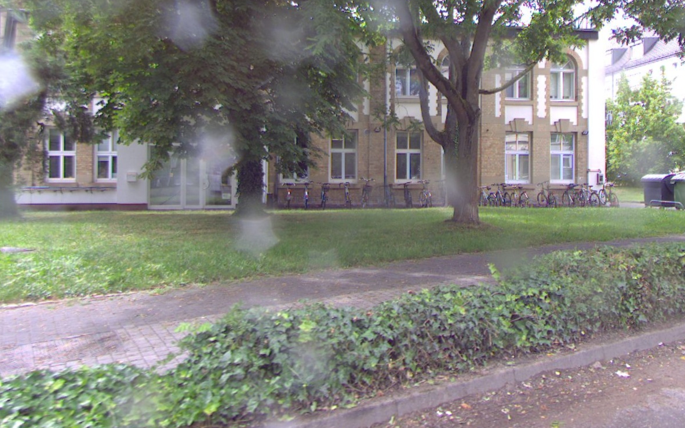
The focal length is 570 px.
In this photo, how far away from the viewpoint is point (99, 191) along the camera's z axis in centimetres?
2253

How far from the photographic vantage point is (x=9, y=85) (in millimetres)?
16862

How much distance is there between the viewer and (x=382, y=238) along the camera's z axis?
10447 millimetres

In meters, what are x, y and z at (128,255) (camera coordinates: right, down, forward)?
(-3.13, 0.58, 8.65)

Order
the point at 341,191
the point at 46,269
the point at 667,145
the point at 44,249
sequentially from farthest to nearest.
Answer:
the point at 667,145 → the point at 341,191 → the point at 44,249 → the point at 46,269

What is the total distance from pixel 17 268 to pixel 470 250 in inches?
252

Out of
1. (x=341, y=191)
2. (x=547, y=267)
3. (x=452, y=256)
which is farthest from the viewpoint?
(x=341, y=191)

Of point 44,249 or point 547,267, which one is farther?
point 44,249

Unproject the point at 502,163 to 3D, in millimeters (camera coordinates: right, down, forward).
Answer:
(7342, -2245, 25699)

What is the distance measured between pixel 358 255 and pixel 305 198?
1630 cm

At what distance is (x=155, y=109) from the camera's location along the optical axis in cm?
1064

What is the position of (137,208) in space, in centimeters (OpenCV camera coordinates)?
(-673, -18, 1922)

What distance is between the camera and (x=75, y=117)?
66.3 ft

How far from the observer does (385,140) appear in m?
24.8

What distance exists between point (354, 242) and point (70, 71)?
11.2m

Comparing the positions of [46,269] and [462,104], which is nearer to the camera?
[46,269]

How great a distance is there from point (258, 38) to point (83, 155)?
14607 millimetres

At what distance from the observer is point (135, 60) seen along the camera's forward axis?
11084 millimetres

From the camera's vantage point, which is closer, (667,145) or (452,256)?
(452,256)

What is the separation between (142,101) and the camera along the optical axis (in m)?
11.0

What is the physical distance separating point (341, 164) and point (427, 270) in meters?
17.8

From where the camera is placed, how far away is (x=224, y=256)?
8152 mm

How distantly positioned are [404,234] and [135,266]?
16.4 feet
